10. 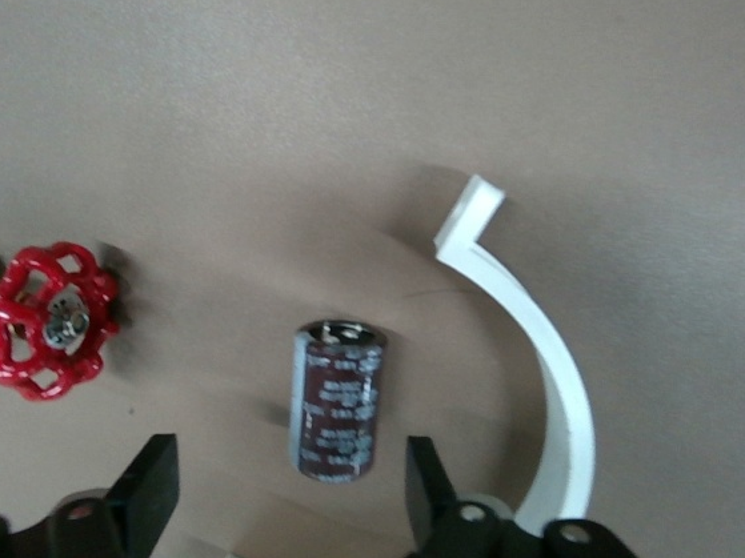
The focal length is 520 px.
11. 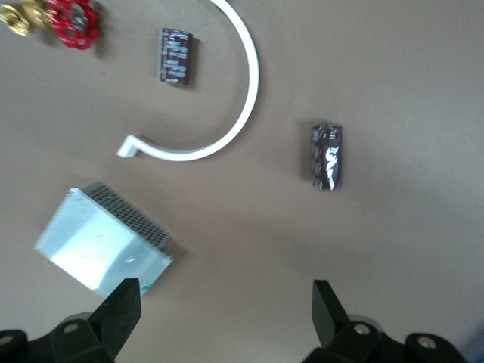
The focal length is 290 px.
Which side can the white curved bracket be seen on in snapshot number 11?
left
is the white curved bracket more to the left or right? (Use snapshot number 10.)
right
